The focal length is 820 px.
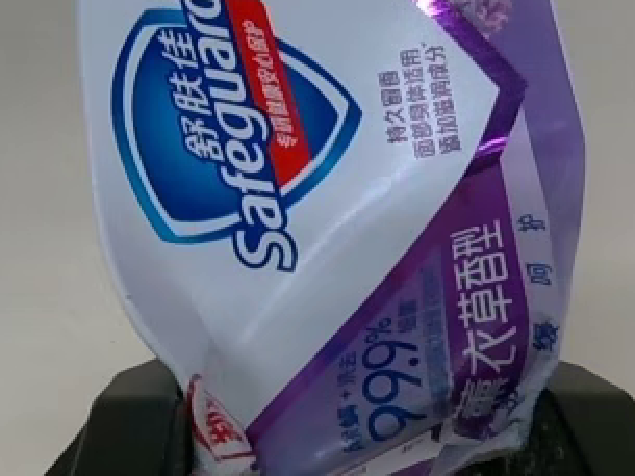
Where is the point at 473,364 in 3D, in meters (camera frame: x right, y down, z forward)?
(0.016, 0.013, 0.085)

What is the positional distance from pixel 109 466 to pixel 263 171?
0.038m

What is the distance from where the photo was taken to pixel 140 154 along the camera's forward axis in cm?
9.3

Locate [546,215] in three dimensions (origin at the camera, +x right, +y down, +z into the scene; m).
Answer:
(0.024, -0.002, 0.089)

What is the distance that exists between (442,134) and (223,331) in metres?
0.032

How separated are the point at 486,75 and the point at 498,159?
0.010 m

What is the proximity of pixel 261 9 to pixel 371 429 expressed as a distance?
0.051 meters

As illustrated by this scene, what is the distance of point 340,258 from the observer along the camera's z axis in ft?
0.289

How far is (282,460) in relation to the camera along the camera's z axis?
0.273 ft

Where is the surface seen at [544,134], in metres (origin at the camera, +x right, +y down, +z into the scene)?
(0.025, -0.011, 0.092)

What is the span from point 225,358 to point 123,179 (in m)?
0.024

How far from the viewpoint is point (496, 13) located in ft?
0.323

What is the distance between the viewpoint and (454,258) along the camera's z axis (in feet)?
0.287

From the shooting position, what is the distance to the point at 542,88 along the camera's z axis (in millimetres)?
95

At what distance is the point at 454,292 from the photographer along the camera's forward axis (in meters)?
0.087

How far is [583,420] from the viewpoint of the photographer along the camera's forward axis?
0.080m

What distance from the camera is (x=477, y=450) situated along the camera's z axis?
0.085m
